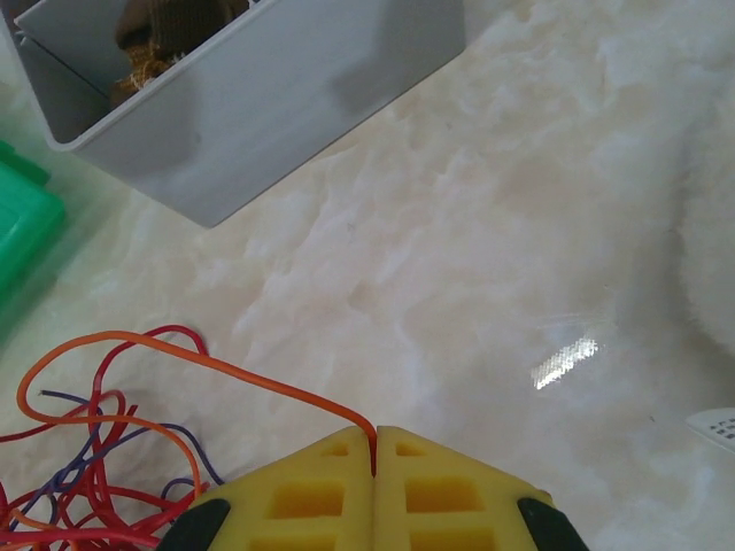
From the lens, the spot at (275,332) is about 19.4 cm away.
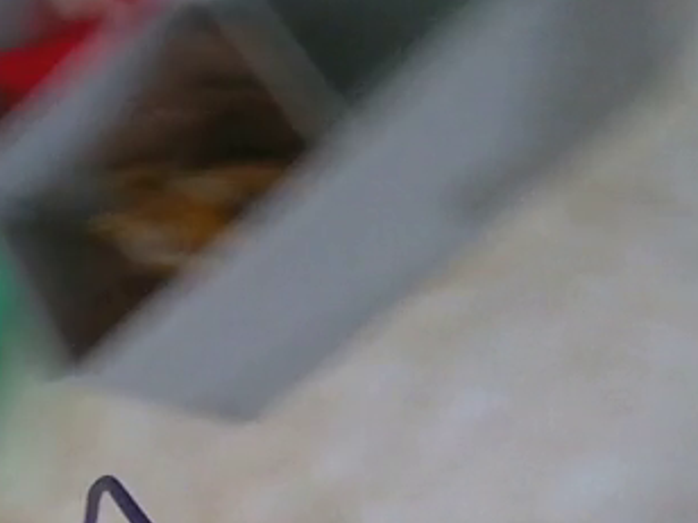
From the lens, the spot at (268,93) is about 19.8 cm away.
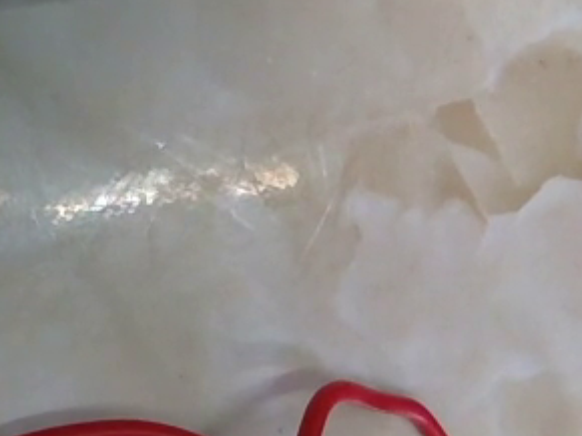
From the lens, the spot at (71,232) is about 9.3 cm away.
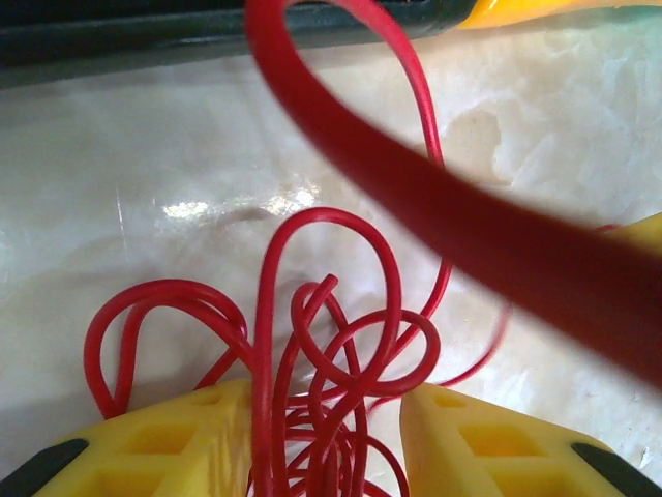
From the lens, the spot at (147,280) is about 8.4 cm away.
